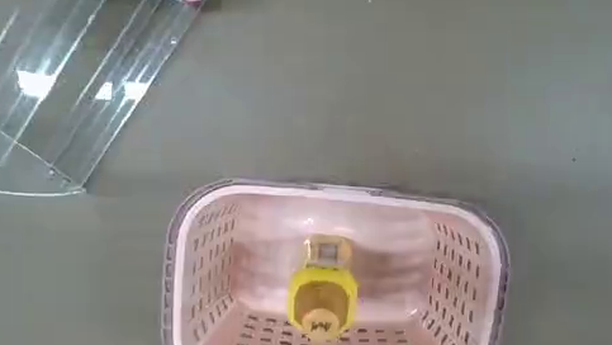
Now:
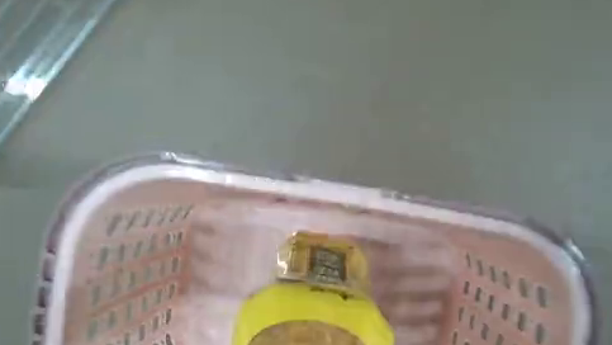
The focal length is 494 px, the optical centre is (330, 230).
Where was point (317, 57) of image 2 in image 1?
[320, 86]
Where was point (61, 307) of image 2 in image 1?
[181, 275]
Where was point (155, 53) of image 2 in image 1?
[203, 92]
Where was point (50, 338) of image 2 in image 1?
[175, 293]
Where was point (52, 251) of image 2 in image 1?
[171, 242]
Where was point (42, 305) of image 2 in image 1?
[168, 275]
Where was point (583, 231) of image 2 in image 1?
[524, 198]
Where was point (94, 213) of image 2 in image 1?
[195, 217]
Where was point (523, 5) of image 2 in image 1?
[469, 35]
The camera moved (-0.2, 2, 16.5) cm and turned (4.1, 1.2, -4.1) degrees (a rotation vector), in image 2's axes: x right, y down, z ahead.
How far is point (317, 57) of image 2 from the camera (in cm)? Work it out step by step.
In image 1: (320, 86)
Lens distortion: small
Without the rotation = (320, 86) rotated by (-4.1, -1.2, 4.1) degrees = (319, 123)
Shift in y = 123 − 57 = 66 px
Pixels from centre = 123 − 230 = -107 px
Depth = (focal length × move down − pixels from centre × move ahead) / shift = (494 × 2 − (-107) × 16.5) / 66 = (988 − (-1765.5)) / 66 = 2753.5 / 66 = 41.7 cm
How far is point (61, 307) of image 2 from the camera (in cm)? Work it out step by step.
In image 1: (181, 275)
Lens distortion: small
Without the rotation = (181, 275) rotated by (-4.1, -1.2, 4.1) degrees = (164, 300)
Shift in x = 164 − 61 = 103 px
Pixels from centre = 164 − 330 = -166 px
Depth = (focal length × move right − pixels from centre × move ahead) / shift = (494 × (-0.2) − (-166) × 16.5) / 103 = (-98.8 − (-2739)) / 103 = 2640.2 / 103 = 25.6 cm
